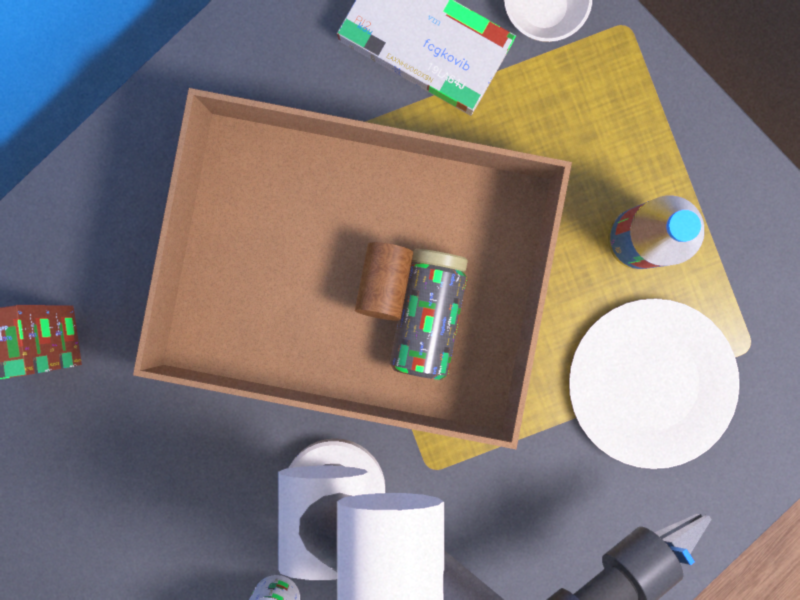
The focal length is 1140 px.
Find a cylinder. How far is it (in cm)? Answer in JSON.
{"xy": [384, 281], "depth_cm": 120.7}
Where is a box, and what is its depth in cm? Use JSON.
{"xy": [37, 339], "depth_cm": 114.6}
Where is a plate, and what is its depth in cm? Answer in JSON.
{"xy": [654, 383], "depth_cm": 128.4}
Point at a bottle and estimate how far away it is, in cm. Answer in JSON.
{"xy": [656, 233], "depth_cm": 111.3}
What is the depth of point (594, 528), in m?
1.288
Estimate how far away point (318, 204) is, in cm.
128.6
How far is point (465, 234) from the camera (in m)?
1.286
